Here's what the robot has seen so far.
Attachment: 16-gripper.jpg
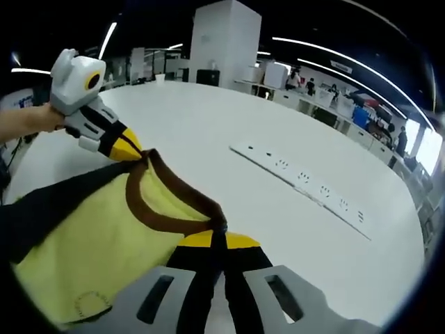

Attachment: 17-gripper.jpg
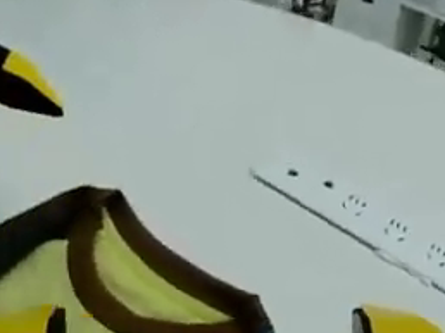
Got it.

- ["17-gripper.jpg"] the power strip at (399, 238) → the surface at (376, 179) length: 0.077 metres.
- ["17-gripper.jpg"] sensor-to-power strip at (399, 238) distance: 0.270 metres.
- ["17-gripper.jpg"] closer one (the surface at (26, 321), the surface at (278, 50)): The surface at (26, 321).
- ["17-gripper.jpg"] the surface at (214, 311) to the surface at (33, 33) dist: 0.628 metres.
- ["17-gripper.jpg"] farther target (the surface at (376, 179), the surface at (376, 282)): The surface at (376, 179).
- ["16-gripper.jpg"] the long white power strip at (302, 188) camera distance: 0.186 metres.
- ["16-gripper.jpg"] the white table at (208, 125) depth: 0.328 metres.
